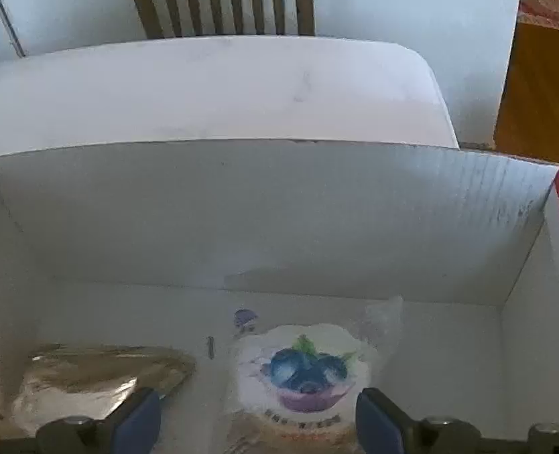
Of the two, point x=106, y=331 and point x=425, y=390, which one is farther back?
Point x=106, y=331
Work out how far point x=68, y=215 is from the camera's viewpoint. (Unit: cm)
24.5 cm
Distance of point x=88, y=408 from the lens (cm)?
19.7 cm
